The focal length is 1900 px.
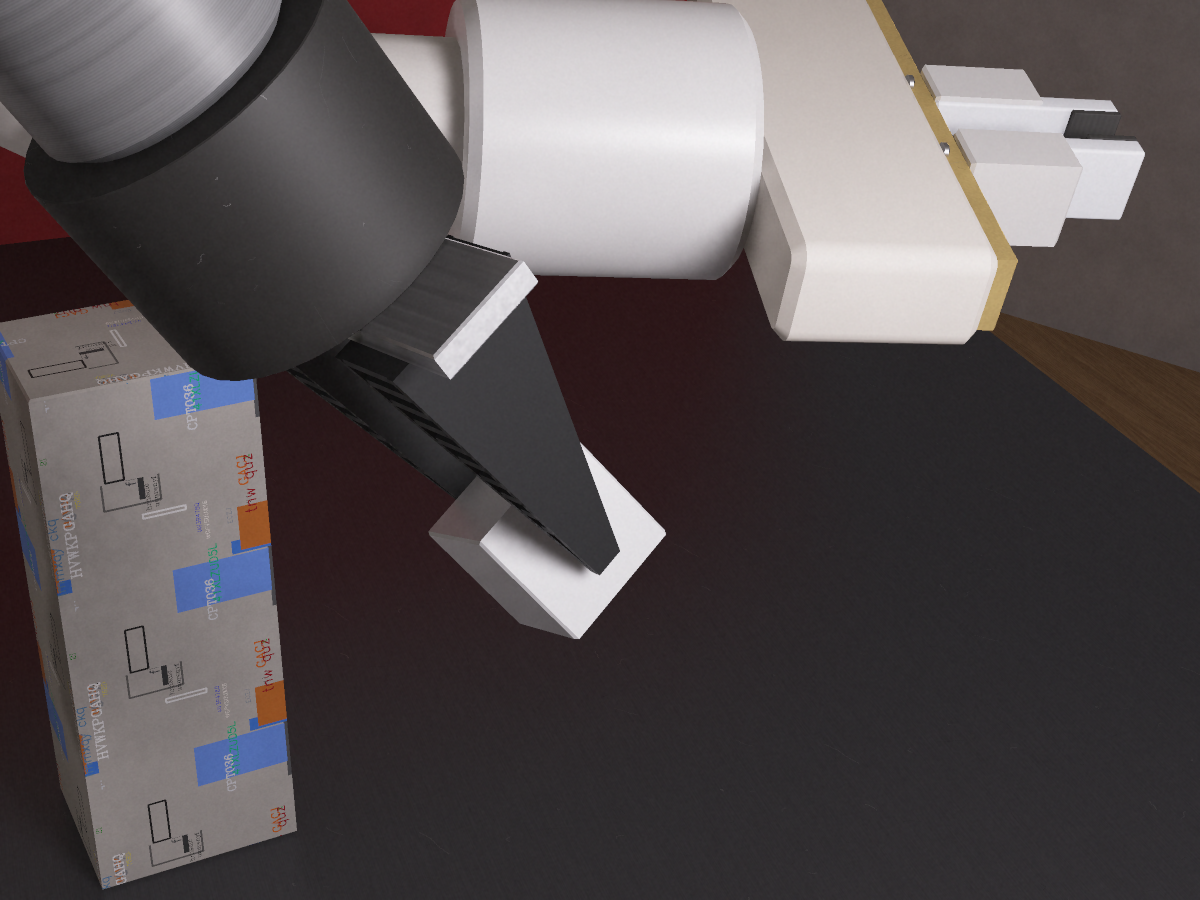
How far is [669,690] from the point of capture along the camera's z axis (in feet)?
2.595

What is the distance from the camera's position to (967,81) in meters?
0.523

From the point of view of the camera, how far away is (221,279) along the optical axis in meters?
0.323

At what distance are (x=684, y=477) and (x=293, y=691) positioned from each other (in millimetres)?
252

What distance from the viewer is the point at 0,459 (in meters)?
0.970

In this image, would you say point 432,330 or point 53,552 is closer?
point 432,330

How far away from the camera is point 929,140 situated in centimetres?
49.2

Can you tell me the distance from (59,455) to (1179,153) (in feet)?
7.851

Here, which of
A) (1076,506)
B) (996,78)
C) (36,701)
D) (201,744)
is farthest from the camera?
(1076,506)

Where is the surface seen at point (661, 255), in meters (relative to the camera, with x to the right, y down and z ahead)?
(0.016, -0.049, 0.484)

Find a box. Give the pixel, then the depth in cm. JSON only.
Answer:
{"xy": [148, 589], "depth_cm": 63.7}

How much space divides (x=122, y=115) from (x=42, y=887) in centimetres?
44.6

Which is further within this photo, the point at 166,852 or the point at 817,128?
the point at 166,852

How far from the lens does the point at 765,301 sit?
0.470m

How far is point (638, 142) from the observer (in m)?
0.463

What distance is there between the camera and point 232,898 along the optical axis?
677mm

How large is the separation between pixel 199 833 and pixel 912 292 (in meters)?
0.365

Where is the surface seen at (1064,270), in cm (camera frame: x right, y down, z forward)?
(71.4, -27.6, 292.6)
